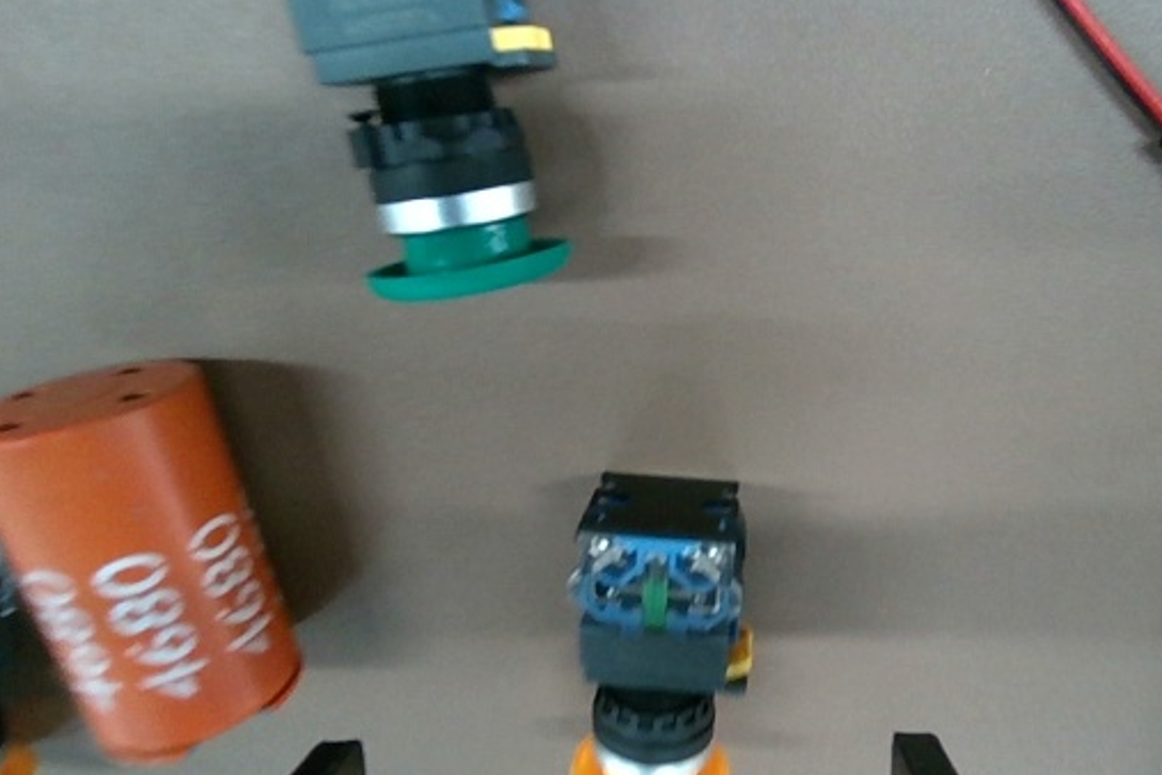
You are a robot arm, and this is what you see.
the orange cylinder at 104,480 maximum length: 3.3 in
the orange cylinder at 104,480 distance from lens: 6.8 in
